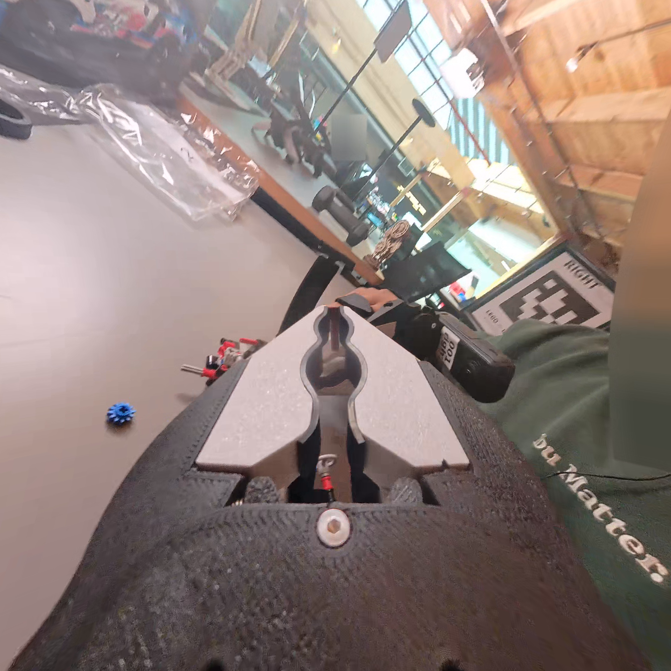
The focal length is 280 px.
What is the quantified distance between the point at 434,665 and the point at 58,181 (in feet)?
1.317

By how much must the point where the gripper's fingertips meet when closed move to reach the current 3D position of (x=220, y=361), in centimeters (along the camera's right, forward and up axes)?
(-10.3, 9.8, -3.7)

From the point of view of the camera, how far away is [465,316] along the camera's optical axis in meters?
0.845

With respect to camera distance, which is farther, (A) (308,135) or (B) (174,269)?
(A) (308,135)

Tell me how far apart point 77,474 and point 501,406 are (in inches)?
17.02

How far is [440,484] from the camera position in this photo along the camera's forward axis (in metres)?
0.061

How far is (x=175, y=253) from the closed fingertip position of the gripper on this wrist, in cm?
25.7

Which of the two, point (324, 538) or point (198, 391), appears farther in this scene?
point (198, 391)

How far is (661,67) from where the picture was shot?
2.615m

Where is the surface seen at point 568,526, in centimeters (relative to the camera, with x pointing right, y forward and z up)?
(20.9, 25.2, -17.1)

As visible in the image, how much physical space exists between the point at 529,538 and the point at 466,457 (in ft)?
0.057

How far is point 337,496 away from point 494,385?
169 millimetres

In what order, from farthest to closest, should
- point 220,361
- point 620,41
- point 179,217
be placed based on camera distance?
point 620,41 → point 179,217 → point 220,361

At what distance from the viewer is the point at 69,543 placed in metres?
0.130

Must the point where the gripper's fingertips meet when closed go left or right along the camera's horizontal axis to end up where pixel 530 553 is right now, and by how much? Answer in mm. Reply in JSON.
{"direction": "right", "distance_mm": 35}

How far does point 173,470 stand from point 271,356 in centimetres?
4.4

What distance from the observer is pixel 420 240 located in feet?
14.748

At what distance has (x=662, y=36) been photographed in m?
2.443

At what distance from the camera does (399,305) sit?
254 mm

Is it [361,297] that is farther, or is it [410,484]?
[361,297]

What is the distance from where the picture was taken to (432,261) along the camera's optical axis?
130.2 cm

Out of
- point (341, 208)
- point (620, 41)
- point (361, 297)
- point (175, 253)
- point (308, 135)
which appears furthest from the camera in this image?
point (620, 41)

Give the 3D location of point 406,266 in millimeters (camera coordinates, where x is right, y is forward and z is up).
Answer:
(358, 1408, 345)

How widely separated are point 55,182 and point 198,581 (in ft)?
1.210

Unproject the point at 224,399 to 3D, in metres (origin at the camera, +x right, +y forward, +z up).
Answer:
(-0.032, 0.081, -0.018)

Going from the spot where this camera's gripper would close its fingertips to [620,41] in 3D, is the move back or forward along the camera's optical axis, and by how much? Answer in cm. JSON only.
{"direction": "forward", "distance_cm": 256.7}

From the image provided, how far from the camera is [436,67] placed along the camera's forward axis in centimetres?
430.7
